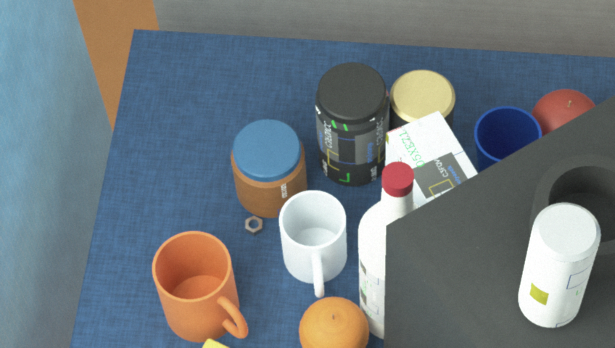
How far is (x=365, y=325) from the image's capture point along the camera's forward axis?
1.489 meters

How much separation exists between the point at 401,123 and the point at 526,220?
1.144 ft

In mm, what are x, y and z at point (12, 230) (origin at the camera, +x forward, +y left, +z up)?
(1557, 332, -64)

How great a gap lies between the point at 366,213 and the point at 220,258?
8.15 inches

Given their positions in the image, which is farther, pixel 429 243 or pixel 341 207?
pixel 341 207

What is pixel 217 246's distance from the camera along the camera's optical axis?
1496mm

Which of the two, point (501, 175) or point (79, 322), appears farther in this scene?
point (79, 322)

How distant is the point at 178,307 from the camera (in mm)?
1468

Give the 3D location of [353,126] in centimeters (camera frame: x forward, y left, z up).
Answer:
(152.0, -5.1, 5.2)

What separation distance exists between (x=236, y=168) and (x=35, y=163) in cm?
24.8

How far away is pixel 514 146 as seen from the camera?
5.340ft

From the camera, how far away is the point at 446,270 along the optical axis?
122.2cm

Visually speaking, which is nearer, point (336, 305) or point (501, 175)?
point (501, 175)

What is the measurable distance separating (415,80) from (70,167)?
0.490 meters

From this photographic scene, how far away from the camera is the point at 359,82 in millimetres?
1529

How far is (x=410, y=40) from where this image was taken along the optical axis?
194.0 cm

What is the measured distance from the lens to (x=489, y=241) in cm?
123.5
